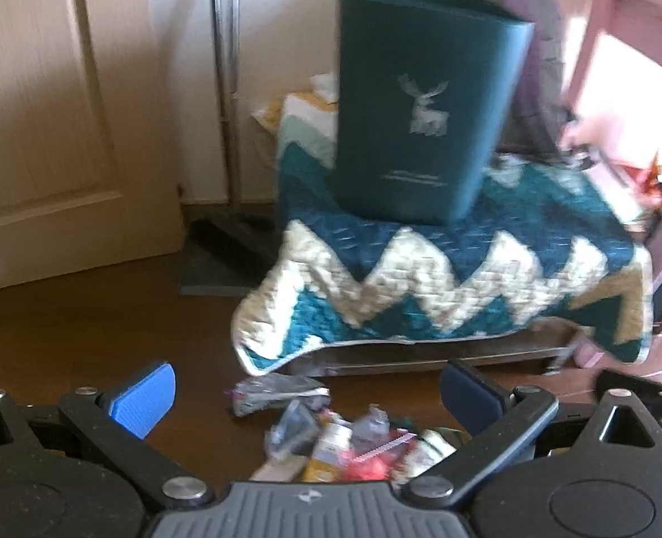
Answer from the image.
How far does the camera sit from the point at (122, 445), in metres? I'd say 0.069 m.
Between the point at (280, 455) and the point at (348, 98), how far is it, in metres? approx 0.567 m
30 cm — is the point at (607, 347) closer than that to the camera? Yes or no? No
